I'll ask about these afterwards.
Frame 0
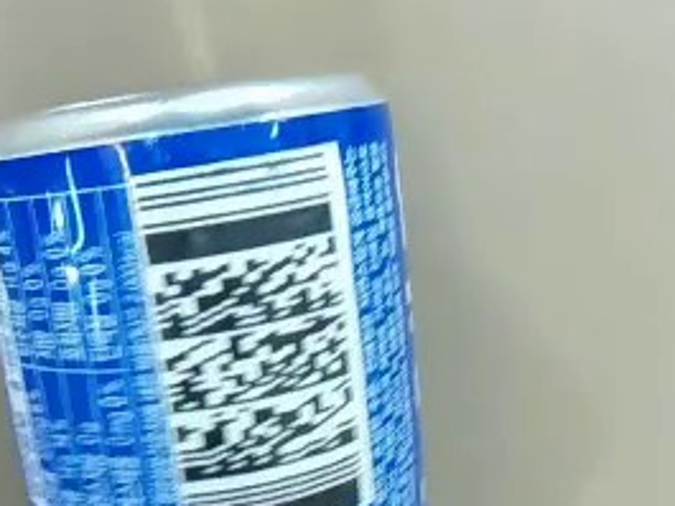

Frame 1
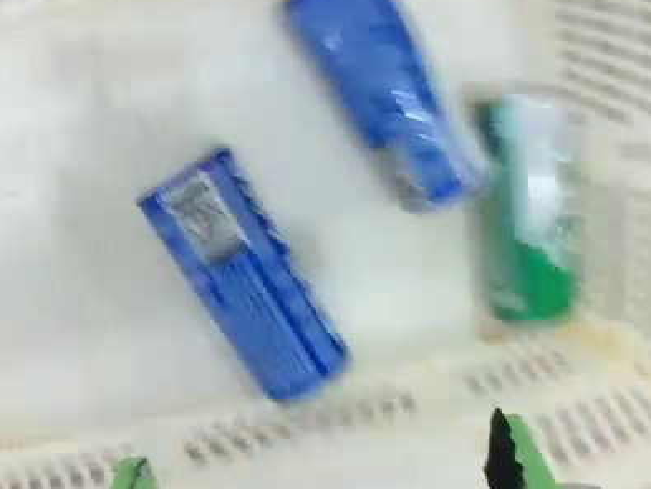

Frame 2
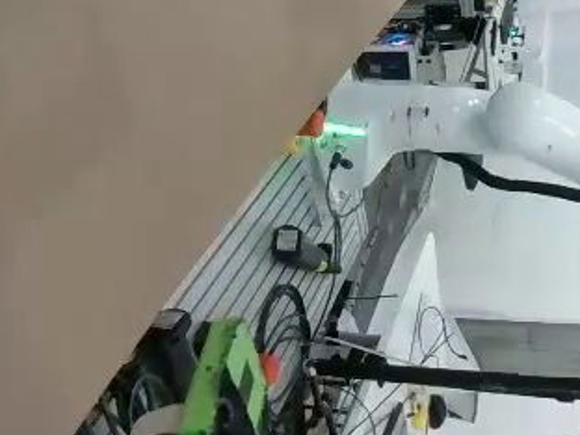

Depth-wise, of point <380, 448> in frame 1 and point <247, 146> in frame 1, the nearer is point <380, 448> in frame 1.
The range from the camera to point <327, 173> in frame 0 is 4 inches.
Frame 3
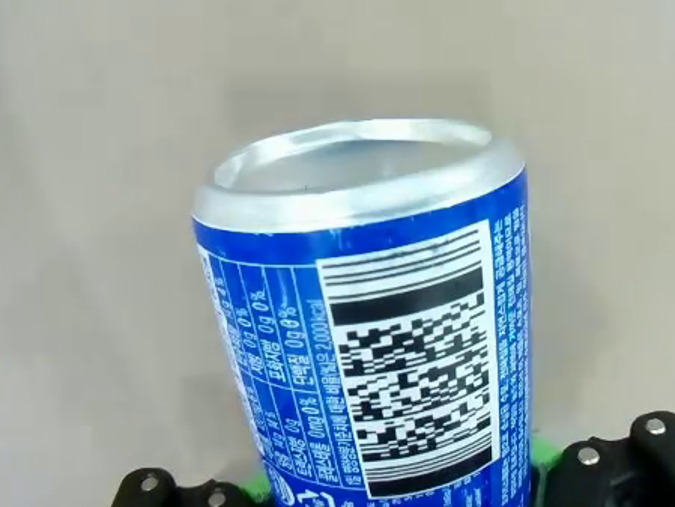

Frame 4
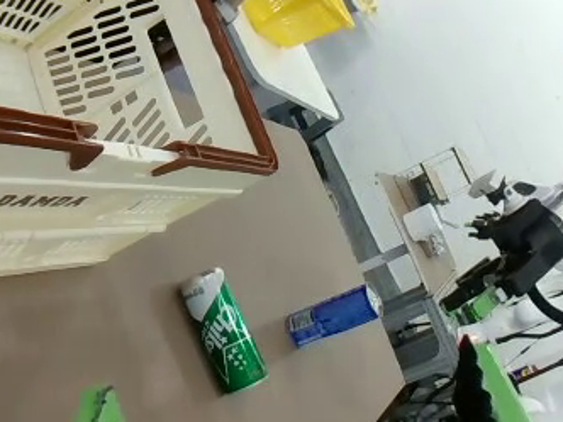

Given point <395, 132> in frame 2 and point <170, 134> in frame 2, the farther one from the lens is point <395, 132> in frame 2.
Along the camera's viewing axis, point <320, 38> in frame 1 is 11 inches out.
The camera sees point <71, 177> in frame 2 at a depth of 17 inches.
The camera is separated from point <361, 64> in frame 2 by 125 inches.
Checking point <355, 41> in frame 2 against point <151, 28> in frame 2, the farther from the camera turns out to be point <355, 41> in frame 2.
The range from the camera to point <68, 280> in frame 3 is 7 inches.
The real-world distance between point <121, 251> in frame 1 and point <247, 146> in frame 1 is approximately 3 inches.
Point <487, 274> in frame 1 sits 14 inches from the camera.
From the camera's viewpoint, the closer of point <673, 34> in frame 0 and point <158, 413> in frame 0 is point <158, 413> in frame 0.
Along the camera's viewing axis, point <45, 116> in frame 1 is 11 inches out.
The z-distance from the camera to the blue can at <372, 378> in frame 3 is 3 inches.
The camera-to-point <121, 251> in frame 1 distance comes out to 12 inches.
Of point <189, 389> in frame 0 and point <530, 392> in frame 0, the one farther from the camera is point <530, 392> in frame 0.
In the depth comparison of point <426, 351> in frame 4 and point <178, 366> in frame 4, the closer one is point <178, 366> in frame 4.
